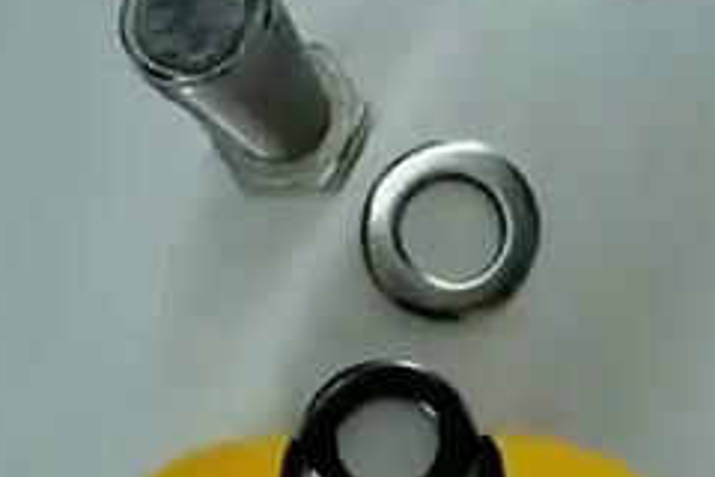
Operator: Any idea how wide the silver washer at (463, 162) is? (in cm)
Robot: Best guess: 3.8 centimetres.
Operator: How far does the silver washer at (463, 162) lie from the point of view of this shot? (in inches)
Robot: Maybe 5.2 inches.
